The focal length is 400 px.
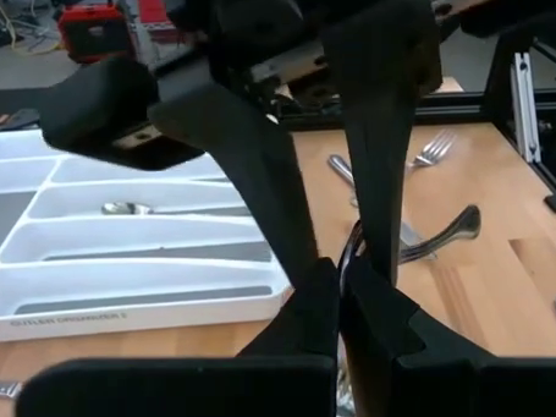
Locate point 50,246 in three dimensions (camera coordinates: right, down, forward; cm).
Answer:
(-22.9, 3.9, 41.6)

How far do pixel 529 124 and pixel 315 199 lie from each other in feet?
1.008

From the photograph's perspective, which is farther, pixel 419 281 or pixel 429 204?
pixel 429 204

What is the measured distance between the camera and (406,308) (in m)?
0.072

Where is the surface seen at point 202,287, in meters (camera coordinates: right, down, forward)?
(-0.070, 0.075, 0.378)

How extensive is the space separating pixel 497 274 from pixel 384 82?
0.318 m

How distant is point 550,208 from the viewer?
1.388ft

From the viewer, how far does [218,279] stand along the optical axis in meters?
0.376

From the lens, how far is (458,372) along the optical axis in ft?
0.136

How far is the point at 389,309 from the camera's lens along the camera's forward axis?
0.073 m

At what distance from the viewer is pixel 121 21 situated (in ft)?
9.622

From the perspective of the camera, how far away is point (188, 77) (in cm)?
13.1

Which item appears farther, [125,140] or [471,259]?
[471,259]

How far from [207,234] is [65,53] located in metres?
3.514

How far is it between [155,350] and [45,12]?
4337 mm

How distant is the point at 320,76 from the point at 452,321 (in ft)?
0.887

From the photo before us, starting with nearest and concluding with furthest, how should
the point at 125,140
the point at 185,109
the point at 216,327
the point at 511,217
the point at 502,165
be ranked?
1. the point at 185,109
2. the point at 125,140
3. the point at 216,327
4. the point at 511,217
5. the point at 502,165

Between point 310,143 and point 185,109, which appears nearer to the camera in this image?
point 185,109

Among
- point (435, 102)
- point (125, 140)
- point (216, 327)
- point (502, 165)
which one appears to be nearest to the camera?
point (125, 140)

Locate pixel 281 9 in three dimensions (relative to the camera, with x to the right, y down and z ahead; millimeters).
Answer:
(1, -61, 121)

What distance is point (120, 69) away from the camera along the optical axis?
14.4 centimetres

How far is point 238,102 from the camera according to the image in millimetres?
129

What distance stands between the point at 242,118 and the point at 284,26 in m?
0.031
